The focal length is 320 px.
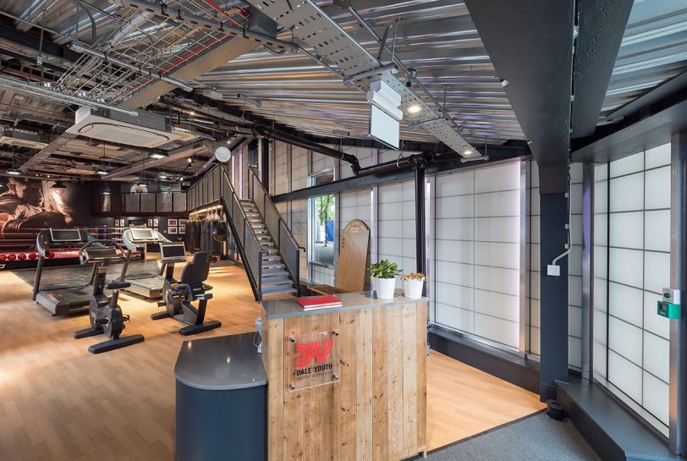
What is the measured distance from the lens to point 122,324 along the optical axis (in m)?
5.00

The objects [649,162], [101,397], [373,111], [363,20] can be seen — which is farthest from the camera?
[101,397]

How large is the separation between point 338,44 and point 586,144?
264 cm

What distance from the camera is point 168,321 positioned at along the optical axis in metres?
6.20

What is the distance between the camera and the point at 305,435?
7.18 ft

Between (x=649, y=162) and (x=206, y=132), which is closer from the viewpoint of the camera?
(x=649, y=162)

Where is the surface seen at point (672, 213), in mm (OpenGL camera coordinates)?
(2512, 129, -2438)

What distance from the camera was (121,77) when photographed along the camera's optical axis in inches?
116

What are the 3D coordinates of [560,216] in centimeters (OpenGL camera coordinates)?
(232, 14, -341)

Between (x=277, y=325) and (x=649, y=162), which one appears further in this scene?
(x=649, y=162)

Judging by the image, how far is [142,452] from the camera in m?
2.57

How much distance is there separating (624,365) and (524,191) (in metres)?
2.09

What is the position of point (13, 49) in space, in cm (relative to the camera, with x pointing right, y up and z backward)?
(-331, 182, -320)

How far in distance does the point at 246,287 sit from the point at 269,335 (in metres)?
7.95

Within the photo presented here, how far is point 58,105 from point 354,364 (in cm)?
704

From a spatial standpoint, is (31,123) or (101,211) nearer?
(31,123)

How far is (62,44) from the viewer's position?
3191 mm

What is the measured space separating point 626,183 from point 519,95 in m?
2.39

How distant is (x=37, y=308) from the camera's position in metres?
7.11

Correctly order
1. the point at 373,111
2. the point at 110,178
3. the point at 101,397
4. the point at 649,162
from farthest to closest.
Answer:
the point at 110,178
the point at 101,397
the point at 649,162
the point at 373,111

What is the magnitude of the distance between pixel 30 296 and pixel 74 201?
906 cm

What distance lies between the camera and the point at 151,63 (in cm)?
284

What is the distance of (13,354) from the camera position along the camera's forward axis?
457 centimetres
